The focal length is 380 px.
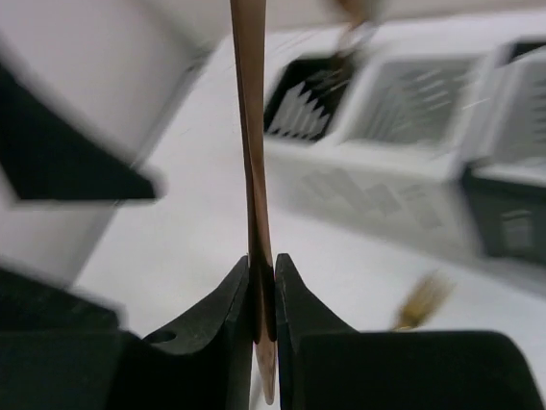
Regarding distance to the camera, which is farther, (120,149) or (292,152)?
(120,149)

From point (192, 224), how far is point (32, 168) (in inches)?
14.05

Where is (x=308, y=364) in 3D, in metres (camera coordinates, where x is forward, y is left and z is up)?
(0.032, -0.003, -0.013)

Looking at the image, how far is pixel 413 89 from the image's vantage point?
305 millimetres

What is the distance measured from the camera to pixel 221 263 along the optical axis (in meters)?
0.471

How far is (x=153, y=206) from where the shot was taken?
0.614m

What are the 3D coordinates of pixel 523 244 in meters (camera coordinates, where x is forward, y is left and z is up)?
(0.255, -0.172, -0.027)

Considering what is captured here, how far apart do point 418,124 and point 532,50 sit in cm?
12.4

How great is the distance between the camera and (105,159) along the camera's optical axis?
0.595 feet

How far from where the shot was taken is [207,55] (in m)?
0.770

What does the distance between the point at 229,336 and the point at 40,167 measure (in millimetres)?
154

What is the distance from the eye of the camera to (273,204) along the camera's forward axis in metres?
0.464

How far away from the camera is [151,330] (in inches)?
19.33

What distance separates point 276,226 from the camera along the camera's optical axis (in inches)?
17.58

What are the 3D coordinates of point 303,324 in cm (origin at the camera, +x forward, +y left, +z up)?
(7.9, -0.6, -2.5)

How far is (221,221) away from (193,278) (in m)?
0.081

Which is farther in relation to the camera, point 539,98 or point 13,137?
point 539,98

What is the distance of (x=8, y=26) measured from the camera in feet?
1.984

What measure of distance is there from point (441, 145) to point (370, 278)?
0.535ft

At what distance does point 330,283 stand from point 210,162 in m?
0.291

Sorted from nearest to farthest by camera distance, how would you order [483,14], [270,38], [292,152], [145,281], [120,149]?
[292,152], [483,14], [145,281], [270,38], [120,149]

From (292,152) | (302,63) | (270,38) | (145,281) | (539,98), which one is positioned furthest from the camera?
(270,38)
